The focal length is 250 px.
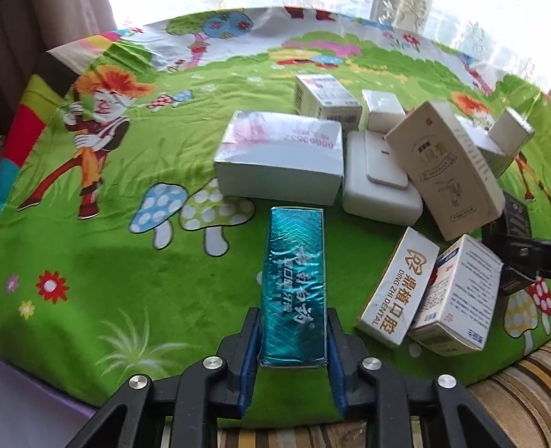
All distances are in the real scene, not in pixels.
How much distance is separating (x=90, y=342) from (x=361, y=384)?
17.1cm

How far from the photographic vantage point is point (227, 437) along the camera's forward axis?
109 mm

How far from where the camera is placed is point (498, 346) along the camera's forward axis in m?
0.125

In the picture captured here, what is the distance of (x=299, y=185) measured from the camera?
0.173 meters

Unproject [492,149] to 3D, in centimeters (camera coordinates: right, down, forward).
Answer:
(22.4, -8.6, 18.5)

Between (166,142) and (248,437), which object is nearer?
(248,437)

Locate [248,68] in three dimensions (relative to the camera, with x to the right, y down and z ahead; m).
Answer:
(-0.043, -0.231, 0.325)

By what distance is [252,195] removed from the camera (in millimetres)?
189

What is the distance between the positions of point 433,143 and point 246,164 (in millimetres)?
131

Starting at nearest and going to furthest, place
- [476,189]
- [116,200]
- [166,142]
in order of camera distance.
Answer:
1. [476,189]
2. [116,200]
3. [166,142]

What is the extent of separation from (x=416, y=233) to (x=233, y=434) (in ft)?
0.589

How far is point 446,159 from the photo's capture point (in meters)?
0.142

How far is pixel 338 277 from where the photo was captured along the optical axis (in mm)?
160

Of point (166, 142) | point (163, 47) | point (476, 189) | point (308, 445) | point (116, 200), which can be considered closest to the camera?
point (308, 445)

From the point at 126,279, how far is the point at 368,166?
7.72 inches

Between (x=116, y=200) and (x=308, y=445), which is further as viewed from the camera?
(x=116, y=200)

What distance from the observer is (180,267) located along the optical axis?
0.534 feet

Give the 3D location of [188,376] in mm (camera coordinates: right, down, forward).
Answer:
(-28, 47, 66)

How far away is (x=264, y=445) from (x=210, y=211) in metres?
0.162

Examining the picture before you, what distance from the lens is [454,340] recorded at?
10.1 centimetres

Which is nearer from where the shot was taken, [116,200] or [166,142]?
[116,200]

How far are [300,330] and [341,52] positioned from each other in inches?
18.30

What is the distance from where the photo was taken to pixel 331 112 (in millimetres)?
201
